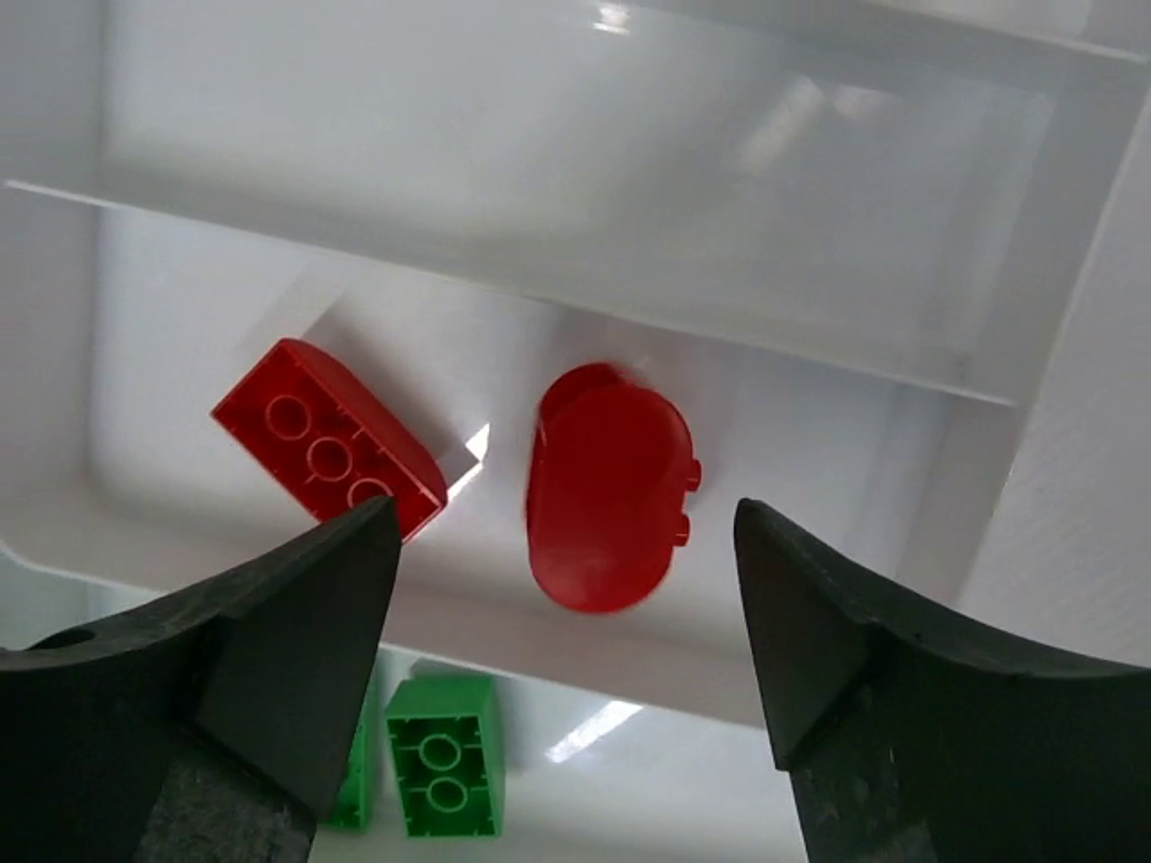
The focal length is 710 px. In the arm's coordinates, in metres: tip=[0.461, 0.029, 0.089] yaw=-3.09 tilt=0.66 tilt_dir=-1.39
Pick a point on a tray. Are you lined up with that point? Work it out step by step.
Tray: at (576, 108)
Going straight down, the gripper lands at: (582, 474)
Error right in the image ≈ -0.005 m
Error up in the image ≈ 0.093 m
Image right, in the arm's axes = (cos(yaw), sin(yaw)) = (cos(-3.09), sin(-3.09)) = (-0.999, -0.052)
Image up, in the arm's axes = (-sin(yaw), cos(yaw)) = (0.052, -0.999)
Move = error right · image right + error up · image up = -0.005 · (-0.999, -0.052) + 0.093 · (0.052, -0.999) = (0.010, -0.093) m
Target = tip + move = (0.461, 0.029) + (0.010, -0.093) = (0.471, -0.064) m
Length of the move = √(0.010² + (-0.093)²) = 0.094 m
Lined up (within 0.02 m)? 0.094 ≥ 0.02, so no
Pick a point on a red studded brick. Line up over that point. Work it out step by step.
Red studded brick: at (328, 437)
Going straight down, the gripper lands at: (582, 474)
Error right in the image ≈ -0.071 m
Error up in the image ≈ 0.006 m
Image right, in the arm's axes = (cos(yaw), sin(yaw)) = (cos(-3.09), sin(-3.09)) = (-0.999, -0.052)
Image up, in the arm's axes = (-sin(yaw), cos(yaw)) = (0.052, -0.999)
Move = error right · image right + error up · image up = -0.071 · (-0.999, -0.052) + 0.006 · (0.052, -0.999) = (0.071, -0.002) m
Target = tip + move = (0.461, 0.029) + (0.071, -0.002) = (0.532, 0.027) m
Length of the move = √(0.071² + (-0.002)²) = 0.071 m
Lined up before the move (within 0.02 m)? 0.071 ≥ 0.02, so no
